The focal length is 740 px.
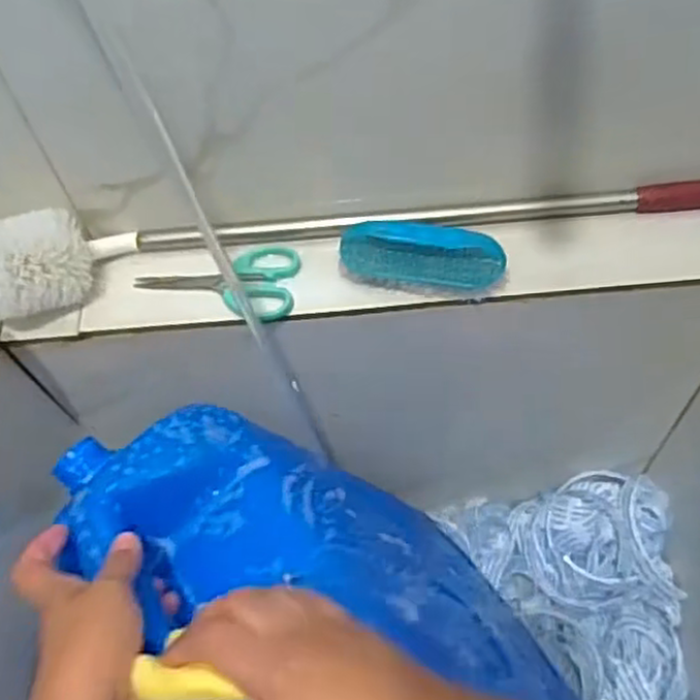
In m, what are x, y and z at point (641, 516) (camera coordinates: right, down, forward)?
(0.310, 0.176, 0.777)

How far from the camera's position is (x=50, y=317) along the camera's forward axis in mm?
568

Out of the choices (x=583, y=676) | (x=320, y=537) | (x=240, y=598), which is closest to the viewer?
(x=240, y=598)

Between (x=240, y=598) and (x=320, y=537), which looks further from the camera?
(x=320, y=537)

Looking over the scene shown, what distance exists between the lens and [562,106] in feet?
1.67

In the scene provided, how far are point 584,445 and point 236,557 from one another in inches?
19.46

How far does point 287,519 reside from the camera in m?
0.49

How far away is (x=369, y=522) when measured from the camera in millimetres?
554

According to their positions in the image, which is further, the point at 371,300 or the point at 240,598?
the point at 371,300

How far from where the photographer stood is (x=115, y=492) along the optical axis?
47.4 cm

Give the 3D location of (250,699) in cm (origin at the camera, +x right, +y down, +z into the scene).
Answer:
(-4.3, 15.2, 33.9)

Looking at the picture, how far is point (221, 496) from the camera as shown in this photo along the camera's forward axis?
0.51m

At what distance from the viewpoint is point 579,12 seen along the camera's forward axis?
44.4cm

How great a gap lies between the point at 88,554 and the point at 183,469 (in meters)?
0.07

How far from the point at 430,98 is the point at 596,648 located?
1.919ft

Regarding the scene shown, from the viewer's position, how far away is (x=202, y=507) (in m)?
0.51

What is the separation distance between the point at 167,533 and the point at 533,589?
0.47 metres

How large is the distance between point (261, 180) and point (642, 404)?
1.601ft

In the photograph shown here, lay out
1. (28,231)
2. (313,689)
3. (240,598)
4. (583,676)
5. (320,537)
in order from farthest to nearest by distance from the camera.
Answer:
(583,676) > (28,231) > (320,537) > (240,598) > (313,689)

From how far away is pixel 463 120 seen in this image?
0.53m

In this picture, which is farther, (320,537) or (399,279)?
(399,279)

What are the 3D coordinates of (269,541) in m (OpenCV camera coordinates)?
(-0.050, 0.121, 0.486)

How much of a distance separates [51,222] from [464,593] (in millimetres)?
415
